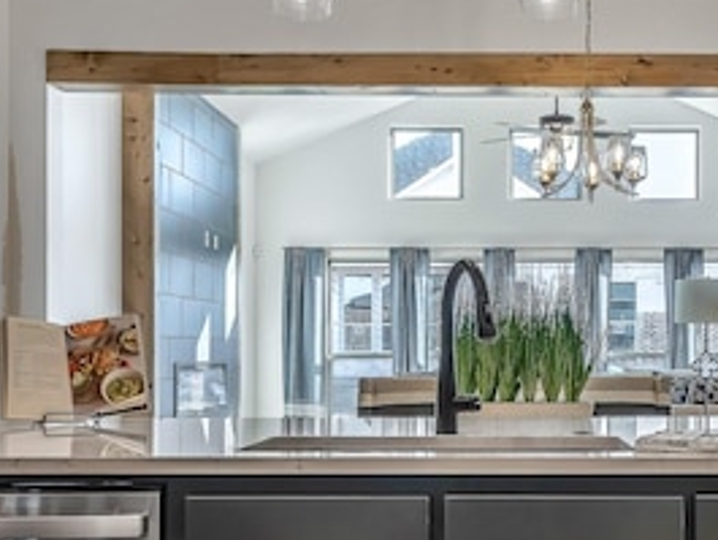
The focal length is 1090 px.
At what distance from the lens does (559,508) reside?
176 cm

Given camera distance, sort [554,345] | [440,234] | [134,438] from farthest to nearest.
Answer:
[440,234] → [554,345] → [134,438]

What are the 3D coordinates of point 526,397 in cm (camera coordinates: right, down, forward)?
(48, 36, 306)

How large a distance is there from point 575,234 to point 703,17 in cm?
576

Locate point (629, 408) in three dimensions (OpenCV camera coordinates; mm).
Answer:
(1215, 620, 4755)

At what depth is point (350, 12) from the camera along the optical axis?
18.7ft

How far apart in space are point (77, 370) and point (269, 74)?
3.41 meters

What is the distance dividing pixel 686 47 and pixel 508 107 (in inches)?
231

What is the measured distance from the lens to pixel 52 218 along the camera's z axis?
5.80m

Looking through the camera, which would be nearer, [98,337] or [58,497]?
[58,497]

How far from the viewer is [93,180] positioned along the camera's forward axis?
6474mm

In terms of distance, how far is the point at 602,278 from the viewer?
36.1ft

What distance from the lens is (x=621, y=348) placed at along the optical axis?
36.2 ft

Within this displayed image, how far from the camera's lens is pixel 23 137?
5.81 meters

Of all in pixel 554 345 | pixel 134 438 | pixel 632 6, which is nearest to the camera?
pixel 134 438

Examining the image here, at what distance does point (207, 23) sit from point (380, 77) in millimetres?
915

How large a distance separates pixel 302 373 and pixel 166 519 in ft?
31.1

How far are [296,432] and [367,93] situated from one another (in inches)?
142

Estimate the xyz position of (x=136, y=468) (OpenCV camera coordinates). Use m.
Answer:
(-0.36, 0.33, 1.86)

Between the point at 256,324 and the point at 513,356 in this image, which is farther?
the point at 256,324

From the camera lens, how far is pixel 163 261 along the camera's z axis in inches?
293

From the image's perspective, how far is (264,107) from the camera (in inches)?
379

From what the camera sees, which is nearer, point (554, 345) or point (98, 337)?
point (98, 337)
